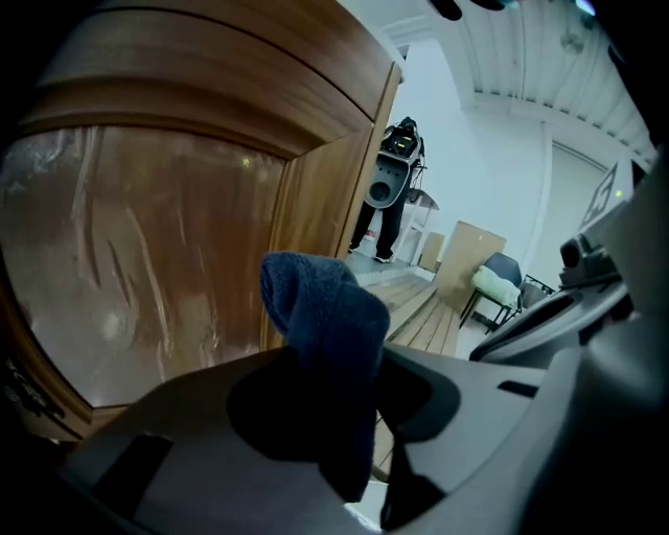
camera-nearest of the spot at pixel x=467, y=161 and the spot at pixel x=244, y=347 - The spot at pixel x=244, y=347.
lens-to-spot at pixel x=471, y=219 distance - 148.8 cm.
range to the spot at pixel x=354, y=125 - 8.0 cm.
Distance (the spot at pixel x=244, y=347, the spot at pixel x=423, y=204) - 194.0 cm.
